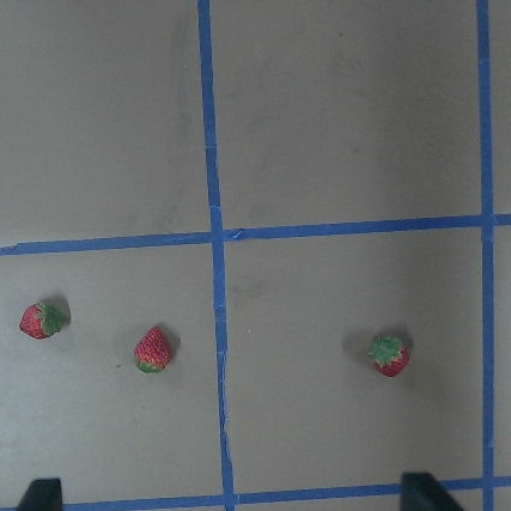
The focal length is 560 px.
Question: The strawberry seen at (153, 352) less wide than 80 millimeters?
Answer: yes

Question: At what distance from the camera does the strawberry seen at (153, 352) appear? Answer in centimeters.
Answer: approx. 46.7 centimeters

